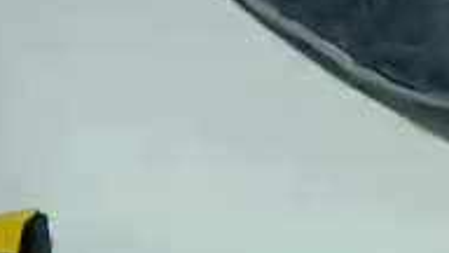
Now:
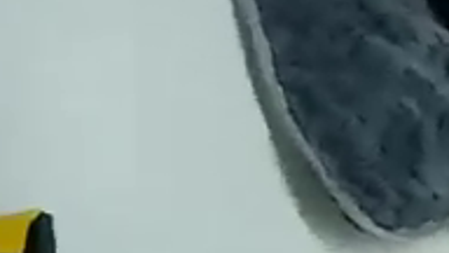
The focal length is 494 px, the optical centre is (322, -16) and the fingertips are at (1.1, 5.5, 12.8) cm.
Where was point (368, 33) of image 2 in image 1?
out of view
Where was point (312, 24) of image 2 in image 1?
[348, 3]
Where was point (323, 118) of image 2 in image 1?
[418, 65]
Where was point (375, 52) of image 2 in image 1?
out of view
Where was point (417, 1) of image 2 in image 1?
out of view
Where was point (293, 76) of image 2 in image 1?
[372, 53]
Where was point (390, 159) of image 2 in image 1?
out of view
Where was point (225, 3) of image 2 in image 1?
[269, 37]
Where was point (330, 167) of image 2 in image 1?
out of view
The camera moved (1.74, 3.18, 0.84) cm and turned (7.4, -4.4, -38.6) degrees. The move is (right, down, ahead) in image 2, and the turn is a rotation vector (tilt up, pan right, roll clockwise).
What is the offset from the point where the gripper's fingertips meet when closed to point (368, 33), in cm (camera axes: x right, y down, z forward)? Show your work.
Same point in image 1: out of view, so can't triangulate
Depth ≈ 26.5 cm
Right of the camera = (x − centre x) × depth / focal length = (368 − 322) × 26.5 / 494 = 2.5 cm
Down from the camera = (y − centre y) × depth / focal length = (33 − (-16)) × 26.5 / 494 = 2.6 cm
From the fingertips = (right, down, depth) − fingertips = (2.5, 2.6, 26.5) − (1.1, 5.5, 12.8) = (1.4, -2.9, 13.7) cm
If I closed now, would that point be between the fingertips? no
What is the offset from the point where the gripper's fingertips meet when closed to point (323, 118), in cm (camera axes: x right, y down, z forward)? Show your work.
Same point in image 1: (418, 65)
Lens distortion: small
With the camera's turn undone = (418, 65) rotated by (-7.4, 4.4, 38.6) degrees = (362, 187)
Shift in y = 187 − 118 = 69 px
Pixels from centre = 187 − (-16) = 203 px
Depth = (focal length × move down − pixels from centre × move ahead) / shift = (494 × 3.18 − 203 × 0.84) / 69 = (1570.92 − 170.52) / 69 = 1400.4 / 69 = 20.3 cm
Right of the camera = (x − centre x) × depth / focal length = (323 − 322) × 20.3 / 494 = 0.0 cm
Down from the camera = (y − centre y) × depth / focal length = (118 − (-16)) × 20.3 / 494 = 5.5 cm
From the fingertips = (right, down, depth) − fingertips = (0.0, 5.5, 20.3) − (1.1, 5.5, 12.8) = (-1.1, 0.0, 7.5) cm
If I closed now, would that point be between the fingertips? no
